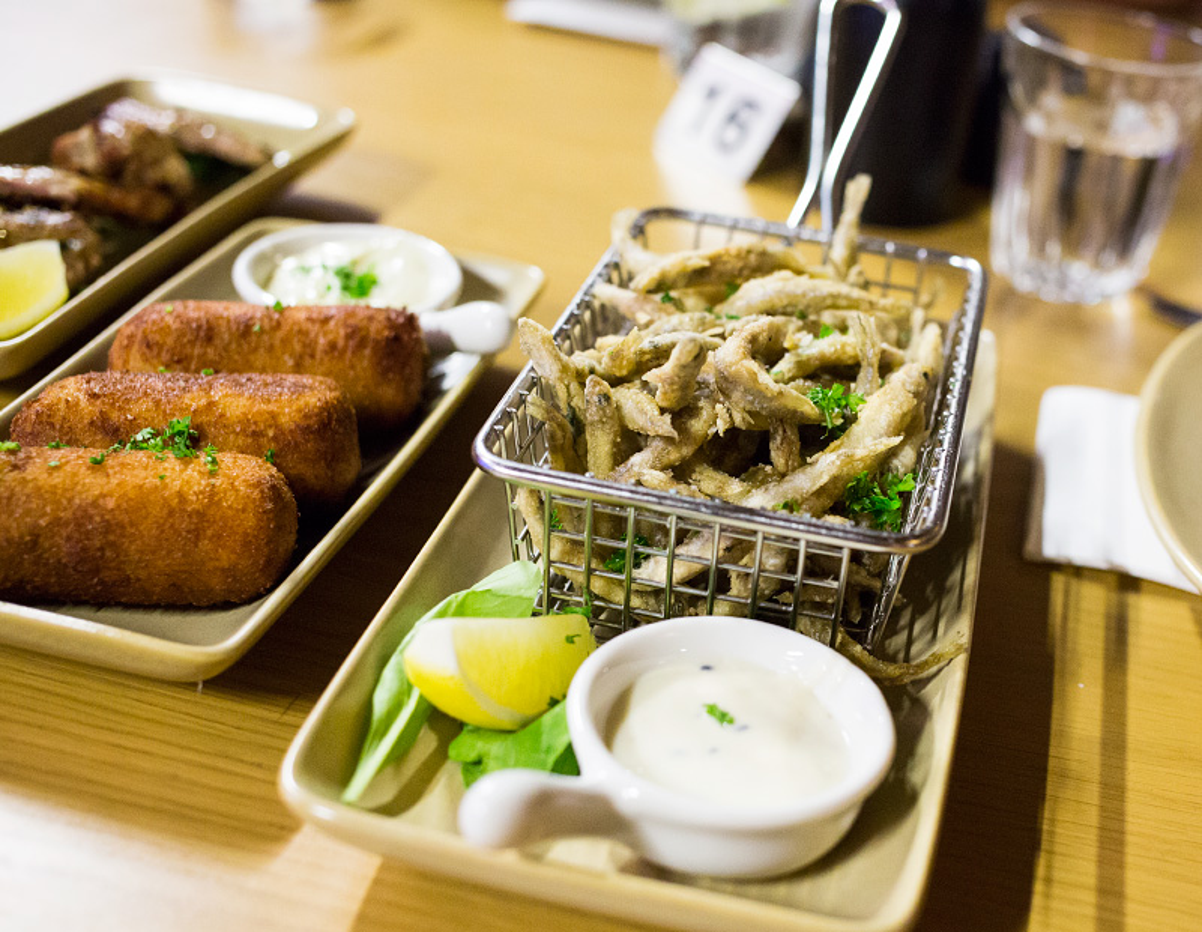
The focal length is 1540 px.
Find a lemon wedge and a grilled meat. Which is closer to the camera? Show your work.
Lemon wedge: at (498, 665), depth ≈ 35.8 cm
Grilled meat: at (188, 131), depth ≈ 63.3 cm
Comparison: 35.8 < 63.3
Closer to the camera: lemon wedge
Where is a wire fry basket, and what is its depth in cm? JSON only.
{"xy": [776, 546], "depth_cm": 37.7}
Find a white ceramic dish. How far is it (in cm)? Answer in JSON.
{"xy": [678, 812], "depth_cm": 31.8}
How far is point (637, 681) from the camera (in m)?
0.354
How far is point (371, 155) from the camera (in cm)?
71.0
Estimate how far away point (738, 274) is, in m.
0.458
